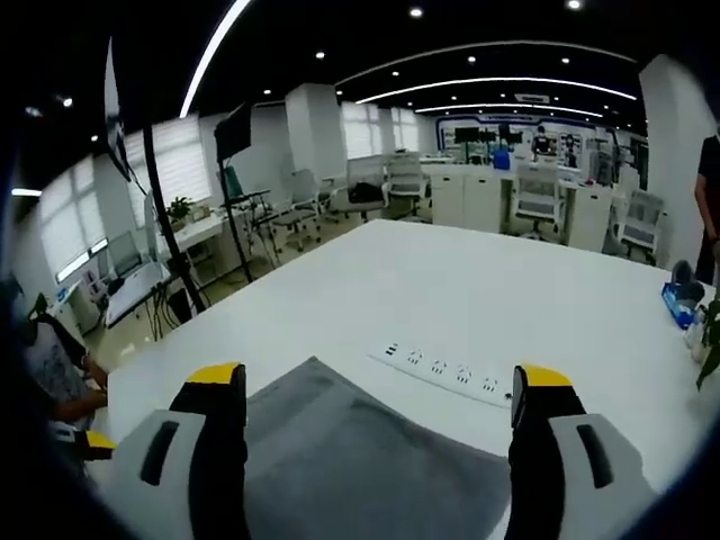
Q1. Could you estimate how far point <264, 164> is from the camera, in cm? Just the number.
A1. 417.9

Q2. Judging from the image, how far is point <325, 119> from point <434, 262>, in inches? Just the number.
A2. 165.3

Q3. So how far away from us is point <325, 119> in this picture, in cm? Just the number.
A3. 373.4

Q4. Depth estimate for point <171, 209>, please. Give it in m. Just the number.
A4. 2.041

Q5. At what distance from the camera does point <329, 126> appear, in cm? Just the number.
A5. 383.4

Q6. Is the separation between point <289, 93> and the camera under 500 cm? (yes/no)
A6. Yes

